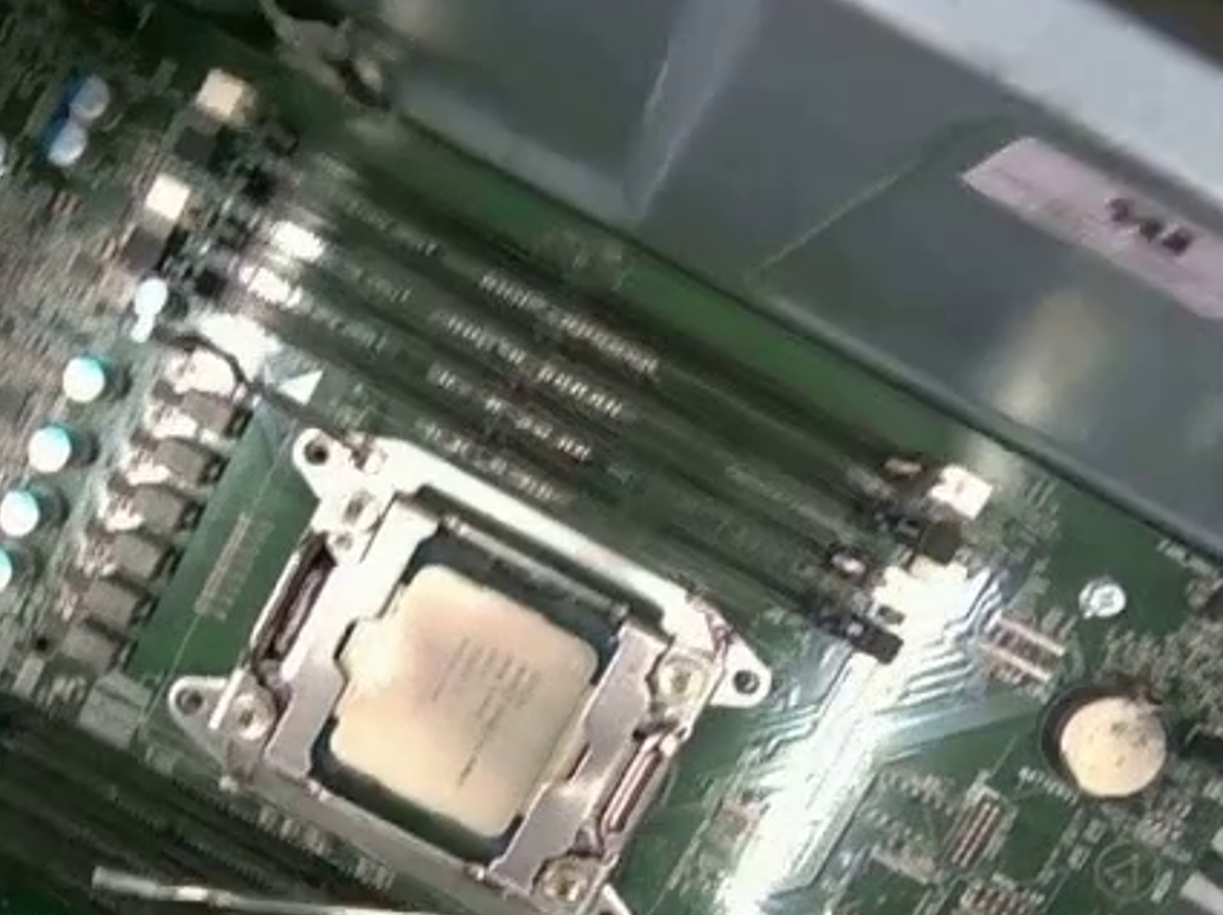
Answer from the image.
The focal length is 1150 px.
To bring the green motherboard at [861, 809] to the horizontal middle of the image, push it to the left.
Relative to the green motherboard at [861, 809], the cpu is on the left in the image.
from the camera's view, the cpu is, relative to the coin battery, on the left.
